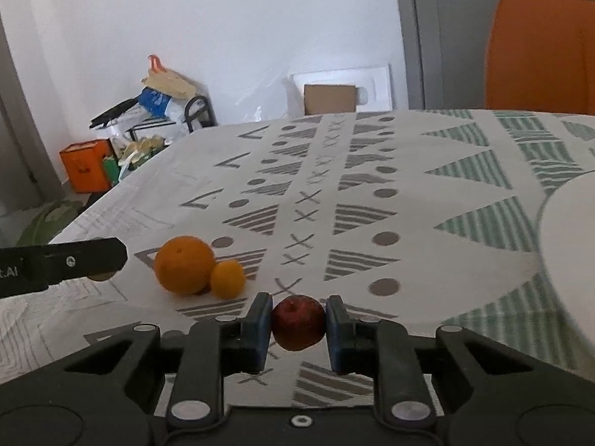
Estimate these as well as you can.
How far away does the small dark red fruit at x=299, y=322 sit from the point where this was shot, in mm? roughly 117 millimetres
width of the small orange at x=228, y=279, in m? roughly 0.024 metres
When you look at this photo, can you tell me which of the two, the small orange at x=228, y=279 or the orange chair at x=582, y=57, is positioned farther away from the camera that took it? the orange chair
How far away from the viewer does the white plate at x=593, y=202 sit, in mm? roughly 203 millimetres
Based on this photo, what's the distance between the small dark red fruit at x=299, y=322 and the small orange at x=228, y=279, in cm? roughly 12.9 centimetres
